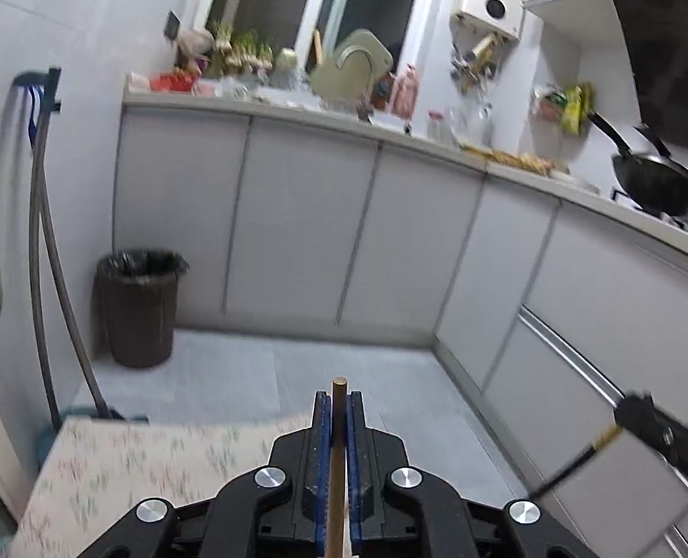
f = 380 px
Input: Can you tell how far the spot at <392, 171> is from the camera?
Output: 1174 millimetres.
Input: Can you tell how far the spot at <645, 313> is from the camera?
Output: 608 millimetres.
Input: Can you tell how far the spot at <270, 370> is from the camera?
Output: 1153 millimetres.
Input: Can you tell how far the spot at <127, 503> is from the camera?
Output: 360 millimetres.
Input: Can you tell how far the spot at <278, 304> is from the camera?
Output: 1274 millimetres.
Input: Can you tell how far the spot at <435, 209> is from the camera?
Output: 1255 millimetres.
